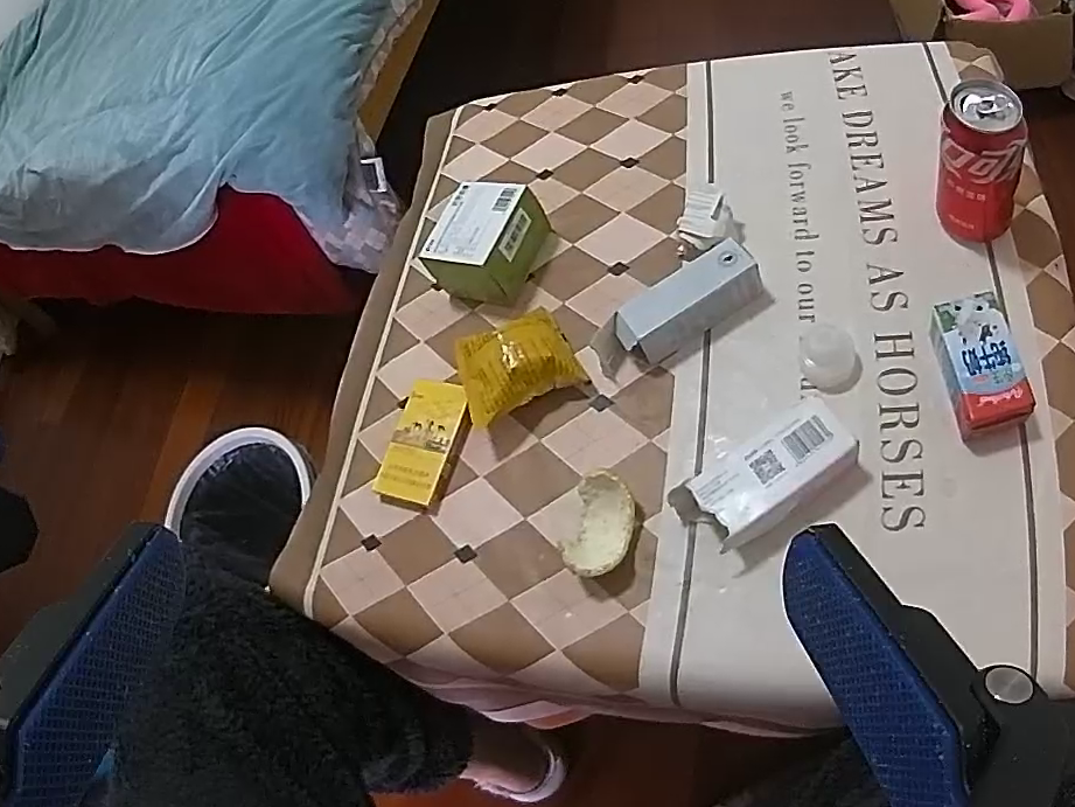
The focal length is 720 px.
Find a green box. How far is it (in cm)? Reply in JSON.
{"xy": [484, 243], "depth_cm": 57.6}
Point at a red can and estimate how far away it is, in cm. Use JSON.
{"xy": [984, 122], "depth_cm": 37.1}
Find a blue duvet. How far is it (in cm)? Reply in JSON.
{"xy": [193, 54], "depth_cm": 98.6}
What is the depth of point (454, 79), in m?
1.642
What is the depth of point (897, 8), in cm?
106.4
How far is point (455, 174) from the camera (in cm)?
73.5
